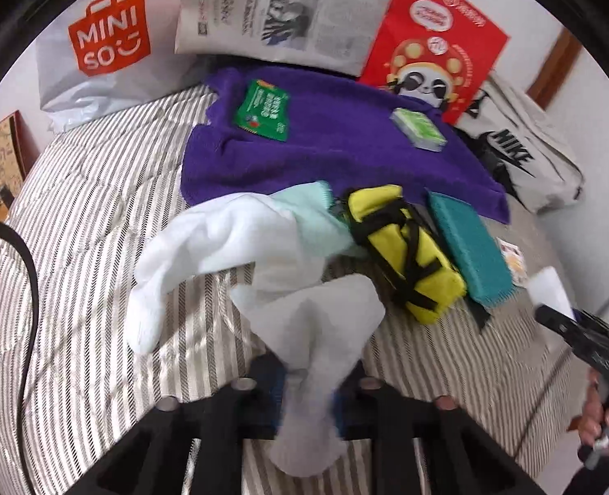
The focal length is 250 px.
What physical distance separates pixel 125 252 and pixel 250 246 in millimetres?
92

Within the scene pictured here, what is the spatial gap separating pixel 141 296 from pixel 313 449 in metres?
0.106

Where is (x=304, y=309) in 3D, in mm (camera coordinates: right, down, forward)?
(0, 25, 100)

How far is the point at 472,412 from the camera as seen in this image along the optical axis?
12.3 centimetres

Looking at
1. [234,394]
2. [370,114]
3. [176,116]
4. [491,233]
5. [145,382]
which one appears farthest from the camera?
[370,114]

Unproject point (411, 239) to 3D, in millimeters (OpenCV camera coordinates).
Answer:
(74, -7, 161)

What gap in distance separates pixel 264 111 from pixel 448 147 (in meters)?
0.271

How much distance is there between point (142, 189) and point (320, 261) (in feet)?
0.485

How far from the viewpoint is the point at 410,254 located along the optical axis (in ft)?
0.499

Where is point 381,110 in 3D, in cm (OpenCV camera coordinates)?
(11.4, -20.9, 32.7)

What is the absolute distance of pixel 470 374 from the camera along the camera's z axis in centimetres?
14.1

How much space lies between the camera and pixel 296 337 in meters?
0.096

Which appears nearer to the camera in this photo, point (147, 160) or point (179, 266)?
point (179, 266)

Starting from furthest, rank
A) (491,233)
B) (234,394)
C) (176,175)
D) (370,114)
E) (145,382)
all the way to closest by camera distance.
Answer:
(370,114)
(491,233)
(176,175)
(145,382)
(234,394)

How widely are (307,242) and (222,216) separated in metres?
0.045

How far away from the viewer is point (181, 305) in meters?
0.125

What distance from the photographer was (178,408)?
60 millimetres

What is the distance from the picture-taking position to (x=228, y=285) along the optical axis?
0.455ft

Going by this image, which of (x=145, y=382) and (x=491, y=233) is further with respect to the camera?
(x=491, y=233)

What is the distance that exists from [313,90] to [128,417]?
381 millimetres

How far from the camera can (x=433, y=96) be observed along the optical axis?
334 mm

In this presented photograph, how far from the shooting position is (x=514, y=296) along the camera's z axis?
0.205m

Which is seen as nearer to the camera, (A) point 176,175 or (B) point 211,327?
(B) point 211,327
